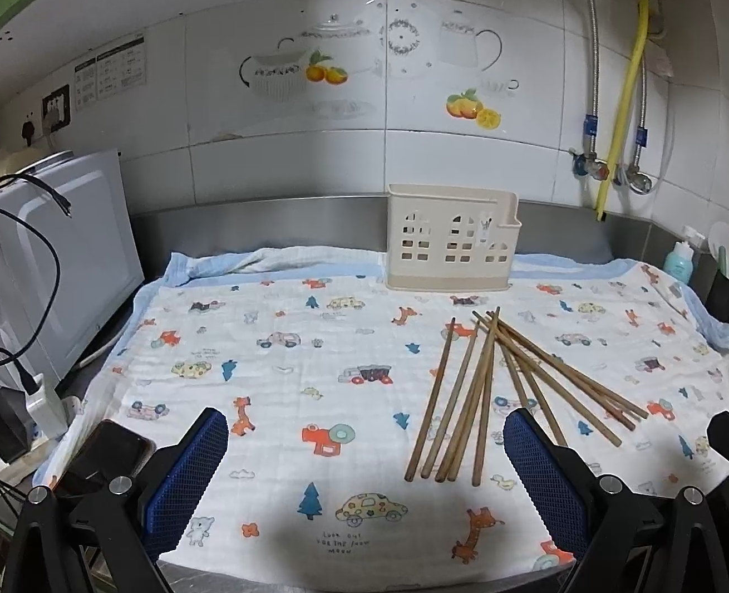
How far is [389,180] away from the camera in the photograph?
0.554 meters

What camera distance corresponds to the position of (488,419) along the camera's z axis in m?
0.291

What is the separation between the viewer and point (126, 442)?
0.790 feet

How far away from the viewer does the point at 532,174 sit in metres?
0.555

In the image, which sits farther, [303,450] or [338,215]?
[338,215]

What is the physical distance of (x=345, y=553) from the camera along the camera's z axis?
0.185m

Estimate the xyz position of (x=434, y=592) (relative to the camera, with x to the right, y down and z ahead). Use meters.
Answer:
(0.047, 0.193, 0.159)

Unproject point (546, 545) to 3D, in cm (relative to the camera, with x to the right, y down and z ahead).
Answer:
(13.3, 17.9, 17.4)

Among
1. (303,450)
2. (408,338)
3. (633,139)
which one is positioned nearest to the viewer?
(303,450)

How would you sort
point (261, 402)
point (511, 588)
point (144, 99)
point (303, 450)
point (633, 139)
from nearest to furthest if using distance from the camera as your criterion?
point (511, 588)
point (303, 450)
point (261, 402)
point (144, 99)
point (633, 139)

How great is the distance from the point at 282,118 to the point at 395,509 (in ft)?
1.774

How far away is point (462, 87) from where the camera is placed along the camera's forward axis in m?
0.476

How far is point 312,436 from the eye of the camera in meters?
0.275

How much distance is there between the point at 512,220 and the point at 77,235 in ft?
2.049

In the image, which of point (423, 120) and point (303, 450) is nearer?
point (303, 450)

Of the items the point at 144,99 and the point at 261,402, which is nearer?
the point at 261,402

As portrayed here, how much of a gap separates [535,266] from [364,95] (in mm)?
424

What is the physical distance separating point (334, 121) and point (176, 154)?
10.90 inches

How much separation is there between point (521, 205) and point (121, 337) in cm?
68.4

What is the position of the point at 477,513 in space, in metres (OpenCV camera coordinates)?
(0.085, 0.160, 0.208)

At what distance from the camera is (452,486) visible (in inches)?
9.11

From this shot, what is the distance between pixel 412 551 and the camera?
0.607 feet

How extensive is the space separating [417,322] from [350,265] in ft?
0.570
